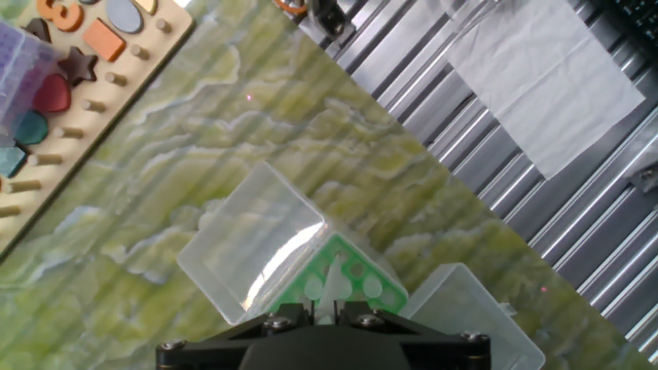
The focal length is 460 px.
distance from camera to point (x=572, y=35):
20 in
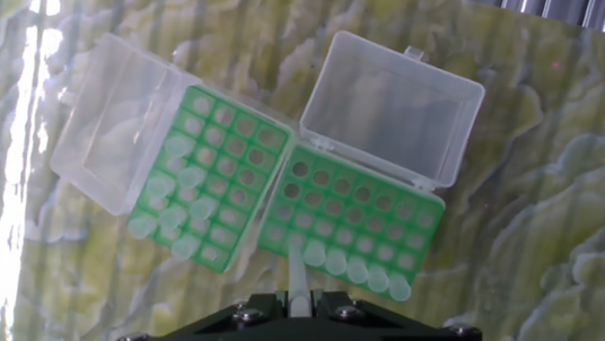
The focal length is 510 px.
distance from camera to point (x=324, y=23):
19 in
